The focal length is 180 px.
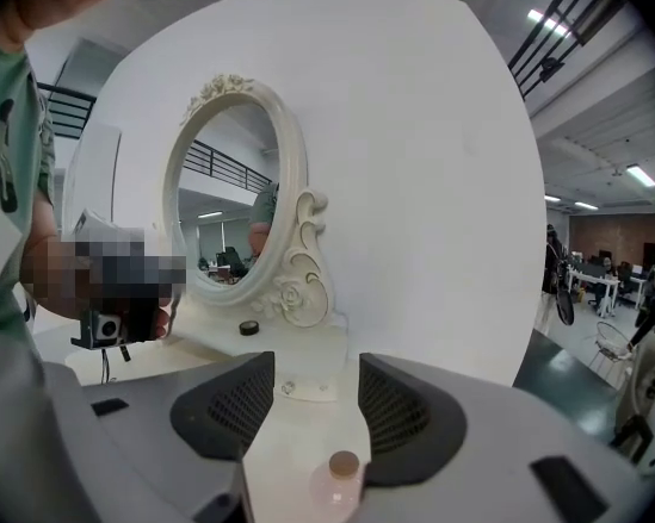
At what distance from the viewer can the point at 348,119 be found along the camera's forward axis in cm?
34.6

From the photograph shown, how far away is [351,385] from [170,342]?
0.588m

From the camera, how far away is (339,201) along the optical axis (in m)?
0.376

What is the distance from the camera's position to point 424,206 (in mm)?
347

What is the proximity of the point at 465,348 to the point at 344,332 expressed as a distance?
31.0 centimetres

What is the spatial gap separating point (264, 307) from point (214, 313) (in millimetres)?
190

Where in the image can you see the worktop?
(283, 462)

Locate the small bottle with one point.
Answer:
(337,479)

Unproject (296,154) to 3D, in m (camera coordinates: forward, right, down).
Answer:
(0.366, -0.066, -0.240)

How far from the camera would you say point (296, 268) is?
1.320ft

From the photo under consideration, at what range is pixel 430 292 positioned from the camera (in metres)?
0.365

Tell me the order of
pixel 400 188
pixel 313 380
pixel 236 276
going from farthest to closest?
pixel 236 276 → pixel 400 188 → pixel 313 380

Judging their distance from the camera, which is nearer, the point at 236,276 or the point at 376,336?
the point at 376,336

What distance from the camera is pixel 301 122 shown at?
14.29 inches

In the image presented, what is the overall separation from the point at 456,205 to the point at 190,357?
79.0 centimetres

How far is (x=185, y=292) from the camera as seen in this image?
49.2 centimetres

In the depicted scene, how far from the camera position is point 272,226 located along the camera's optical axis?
0.393 meters

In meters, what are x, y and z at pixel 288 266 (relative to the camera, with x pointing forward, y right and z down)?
(0.405, -0.090, 0.011)

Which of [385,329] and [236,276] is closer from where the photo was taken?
[385,329]
